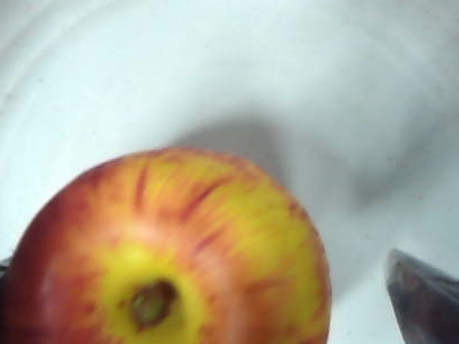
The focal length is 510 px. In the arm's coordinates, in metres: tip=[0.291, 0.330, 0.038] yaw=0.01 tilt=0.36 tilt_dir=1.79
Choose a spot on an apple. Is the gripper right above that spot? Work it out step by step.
Apple: at (164, 293)
Where the gripper would land: (213, 264)
Error right in the image ≈ -0.006 m
Error up in the image ≈ 0.003 m
Image right, in the arm's axes = (cos(yaw), sin(yaw)) = (cos(0.01), sin(0.01)) = (1.000, 0.010)
Image up, in the arm's axes = (-sin(yaw), cos(yaw)) = (-0.010, 1.000)
Move = error right · image right + error up · image up = -0.006 · (1.000, 0.010) + 0.003 · (-0.010, 1.000) = (-0.006, 0.003) m
Goal = tip + move = (0.291, 0.330) + (-0.006, 0.003) = (0.285, 0.333) m
Distance to move = √((-0.006)² + 0.003²) = 0.007 m
Lined up (within 0.02 m)? 0.007 < 0.02, so yes
